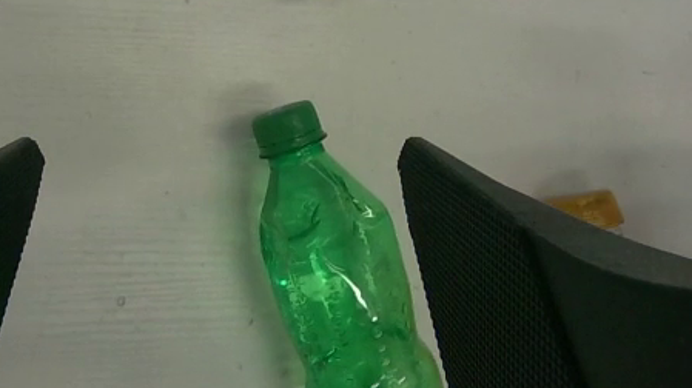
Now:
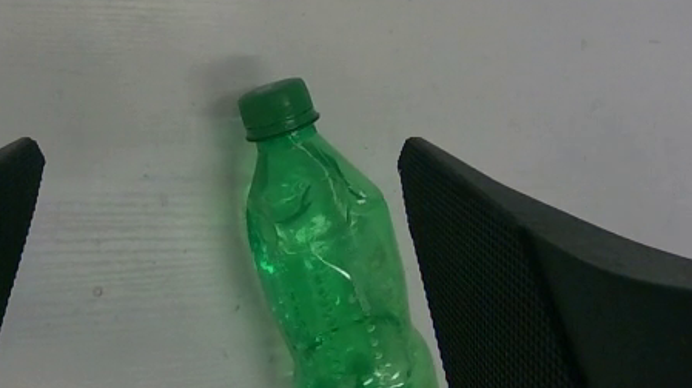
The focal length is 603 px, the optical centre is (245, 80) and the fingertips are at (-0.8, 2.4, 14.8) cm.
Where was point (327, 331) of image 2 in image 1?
[338, 345]
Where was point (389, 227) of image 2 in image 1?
[393, 238]
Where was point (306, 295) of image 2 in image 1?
[317, 307]
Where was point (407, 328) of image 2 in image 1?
[413, 336]
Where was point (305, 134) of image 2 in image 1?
[314, 151]
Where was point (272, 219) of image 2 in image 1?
[284, 234]
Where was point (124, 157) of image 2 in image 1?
[145, 175]
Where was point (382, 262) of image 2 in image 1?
[387, 271]
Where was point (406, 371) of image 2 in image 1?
[413, 381]
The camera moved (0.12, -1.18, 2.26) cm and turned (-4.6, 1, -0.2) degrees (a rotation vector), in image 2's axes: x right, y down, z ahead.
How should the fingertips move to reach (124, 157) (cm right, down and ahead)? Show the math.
In image 1: (145, 175)
Lens distortion: small
With the camera's turn undone = (145, 175) rotated by (4.6, -1, 0.2) degrees = (135, 126)
Disparity in y = 126 - 157 = -31 px
Pixels from centre = 126 - 80 = 46 px
Depth = (focal length × move down - pixels from centre × move ahead) / disparity = (603 × (-1.18) - 46 × 2.26) / (-31) = (-711.54 - 103.96) / (-31) = -815.5 / (-31) = 26.3 cm
Right of the camera = (x - centre x) × depth / focal length = (124 - 245) × 26.3 / 603 = -5.3 cm
Down from the camera = (y - centre y) × depth / focal length = (157 - 80) × 26.3 / 603 = 3.4 cm
From the fingertips = (right, down, depth) - fingertips = (-5.3, 3.4, 26.3) - (-0.8, 2.4, 14.8) = (-4.5, 1.0, 11.5) cm
Between the fingers? no
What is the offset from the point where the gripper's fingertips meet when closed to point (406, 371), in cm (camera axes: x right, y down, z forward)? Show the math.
In image 1: (413, 381)
Lens distortion: small
With the camera's turn undone = (413, 381) rotated by (4.6, -1, 0.2) degrees = (395, 322)
Disparity in y = 322 - 371 = -49 px
Pixels from centre = 322 - 80 = 242 px
Depth = (focal length × move down - pixels from centre × move ahead) / disparity = (603 × (-1.18) - 242 × 2.26) / (-49) = (-711.54 - 546.92) / (-49) = -1258.46 / (-49) = 25.7 cm
Right of the camera ≈ 6.9 cm
Down from the camera ≈ 12.6 cm
From the fingertips = (right, down, depth) - fingertips = (6.9, 12.6, 25.7) - (-0.8, 2.4, 14.8) = (7.7, 10.2, 10.9) cm
Between the fingers? no
